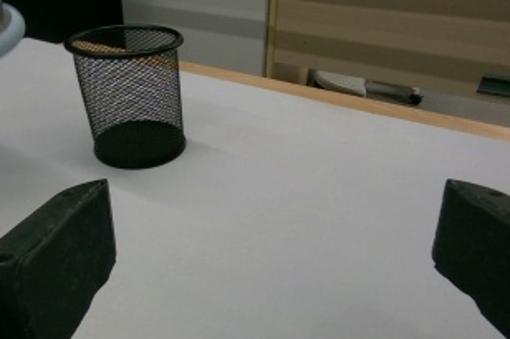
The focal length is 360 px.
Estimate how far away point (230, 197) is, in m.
0.273
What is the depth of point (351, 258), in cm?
22.4
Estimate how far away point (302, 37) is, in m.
1.452
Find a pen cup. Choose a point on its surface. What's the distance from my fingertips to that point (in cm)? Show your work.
Where the fingertips would meet: pixel (269, 192), depth ≈ 11.2 cm
Pen cup: pixel (126, 55), depth ≈ 24.7 cm
Forward = object depth − fingertip depth = 24.7 − 11.2 = 13.5 cm
Right of the fingertips ≈ -8.7 cm
Down from the fingertips ≈ -8.7 cm
Distance = √(forward² + right² + down²) = √(13.5² + (-8.7)² + (-8.7)²) = 18.3 cm
